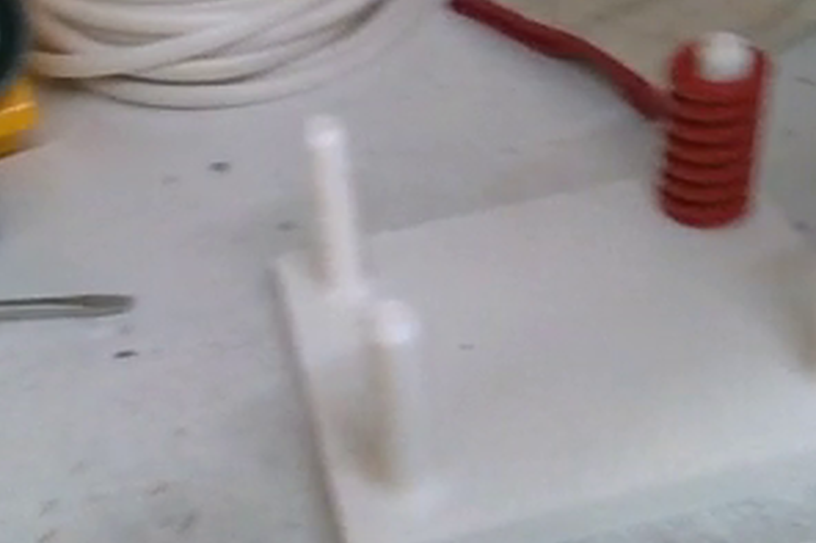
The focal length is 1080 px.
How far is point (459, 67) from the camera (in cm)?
46.2
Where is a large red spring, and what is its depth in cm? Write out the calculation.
Location: (704, 177)
Opposite edges: (667, 126), (755, 135)
Size in the image = √((755 − 667)² + (135 − 126)²) = 88 px
Real size ≈ 2.5 cm
Depth = focal length × real size / size in the image = 1080 × 2.5 / 88 = 30.7 cm
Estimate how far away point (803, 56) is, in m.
0.44
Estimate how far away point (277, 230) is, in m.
0.39
